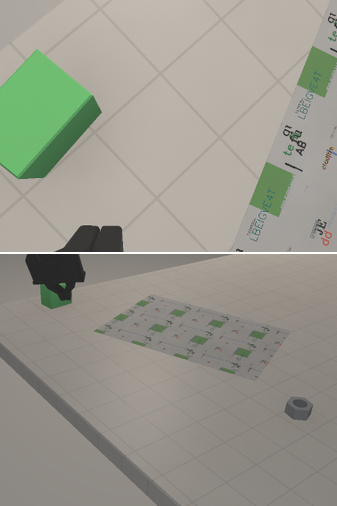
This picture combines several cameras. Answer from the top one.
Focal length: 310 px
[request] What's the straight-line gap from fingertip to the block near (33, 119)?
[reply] The block near (33, 119) sits 2.4 in from the gripper's fingertips.
